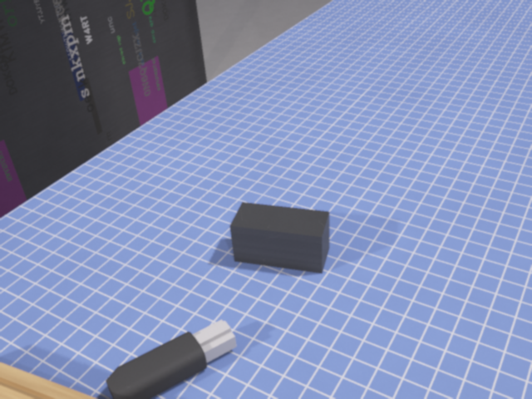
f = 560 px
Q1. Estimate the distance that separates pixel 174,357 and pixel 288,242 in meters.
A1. 0.078 meters

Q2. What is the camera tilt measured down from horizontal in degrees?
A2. 35 deg

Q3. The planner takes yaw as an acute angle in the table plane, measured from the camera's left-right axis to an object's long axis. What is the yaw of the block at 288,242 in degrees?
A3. 16 deg

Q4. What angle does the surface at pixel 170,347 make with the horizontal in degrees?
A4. 1 deg

